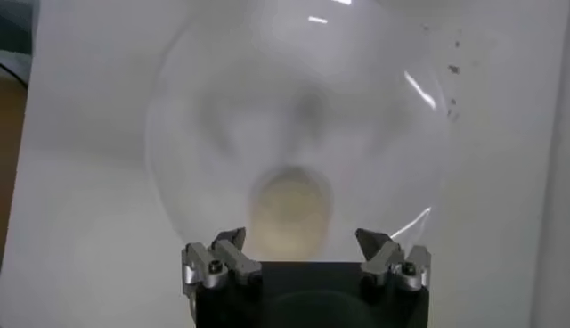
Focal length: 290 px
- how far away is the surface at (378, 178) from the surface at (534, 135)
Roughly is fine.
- 22 cm
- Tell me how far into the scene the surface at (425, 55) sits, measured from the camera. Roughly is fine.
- 34 cm
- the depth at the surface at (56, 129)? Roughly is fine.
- 28 cm
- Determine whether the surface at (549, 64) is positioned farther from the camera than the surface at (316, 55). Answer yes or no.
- yes
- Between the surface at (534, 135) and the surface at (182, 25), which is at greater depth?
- the surface at (534, 135)
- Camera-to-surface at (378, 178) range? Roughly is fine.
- 33 cm
